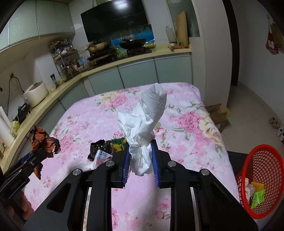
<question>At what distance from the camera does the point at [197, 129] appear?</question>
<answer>0.246 metres.</answer>
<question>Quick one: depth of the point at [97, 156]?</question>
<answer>0.184 metres.</answer>
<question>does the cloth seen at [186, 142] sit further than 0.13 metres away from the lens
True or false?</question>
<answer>True.</answer>
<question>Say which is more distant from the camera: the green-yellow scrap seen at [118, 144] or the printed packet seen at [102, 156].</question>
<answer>The green-yellow scrap.</answer>
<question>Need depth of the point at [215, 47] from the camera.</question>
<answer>0.583 metres.</answer>
